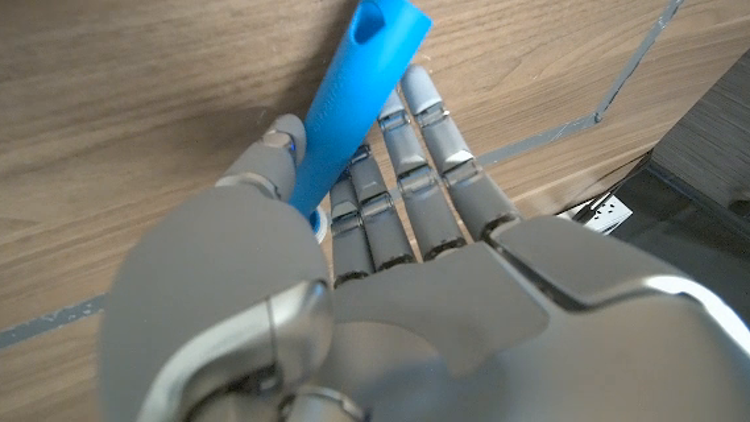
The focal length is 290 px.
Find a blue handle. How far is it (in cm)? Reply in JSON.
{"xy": [356, 79], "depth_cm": 10.9}
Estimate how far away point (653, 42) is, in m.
0.224
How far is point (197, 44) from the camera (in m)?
0.111
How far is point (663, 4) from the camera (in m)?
0.201
